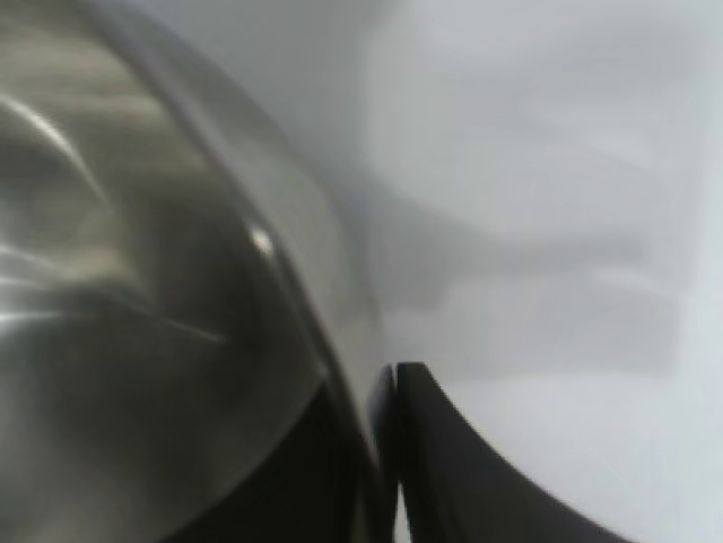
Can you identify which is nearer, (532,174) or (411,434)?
(411,434)

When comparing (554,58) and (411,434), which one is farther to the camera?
(554,58)

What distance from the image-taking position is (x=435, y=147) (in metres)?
0.157

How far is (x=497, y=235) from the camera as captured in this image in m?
0.156

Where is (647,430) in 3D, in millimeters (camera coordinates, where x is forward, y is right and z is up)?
(154, 74, -45)

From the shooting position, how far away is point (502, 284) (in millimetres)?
158

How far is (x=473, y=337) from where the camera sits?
16.1 centimetres

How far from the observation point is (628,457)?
156 millimetres

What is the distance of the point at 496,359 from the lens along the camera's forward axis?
161mm

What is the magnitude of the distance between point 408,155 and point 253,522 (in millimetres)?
112

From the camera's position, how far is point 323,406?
9.8 cm

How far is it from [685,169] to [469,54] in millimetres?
61

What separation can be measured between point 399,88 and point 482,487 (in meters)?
0.112

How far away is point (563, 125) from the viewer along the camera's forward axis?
0.149 meters

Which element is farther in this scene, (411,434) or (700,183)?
(700,183)

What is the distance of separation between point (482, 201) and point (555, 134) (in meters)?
0.025

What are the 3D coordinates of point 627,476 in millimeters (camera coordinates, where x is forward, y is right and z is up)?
(156, 70, -58)

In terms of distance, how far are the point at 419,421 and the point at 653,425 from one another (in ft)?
0.298

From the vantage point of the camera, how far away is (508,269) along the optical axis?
157 millimetres

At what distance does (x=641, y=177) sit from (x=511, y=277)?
0.040m

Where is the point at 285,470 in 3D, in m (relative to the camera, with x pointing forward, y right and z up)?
(0.079, -0.011, -0.029)
